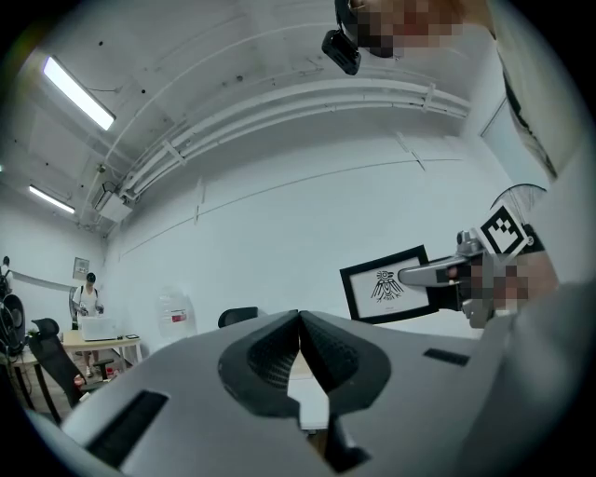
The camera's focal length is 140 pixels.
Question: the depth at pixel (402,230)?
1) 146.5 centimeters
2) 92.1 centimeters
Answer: 2

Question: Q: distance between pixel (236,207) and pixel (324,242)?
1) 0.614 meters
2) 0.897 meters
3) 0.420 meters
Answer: 2

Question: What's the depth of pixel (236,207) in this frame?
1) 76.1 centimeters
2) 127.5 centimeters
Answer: 2

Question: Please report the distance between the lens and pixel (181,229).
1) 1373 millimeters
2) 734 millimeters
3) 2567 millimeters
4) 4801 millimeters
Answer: 1

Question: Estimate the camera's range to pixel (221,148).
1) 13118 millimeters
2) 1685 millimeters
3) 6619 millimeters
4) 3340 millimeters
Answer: 2

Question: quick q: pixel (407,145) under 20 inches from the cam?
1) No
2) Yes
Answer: 1

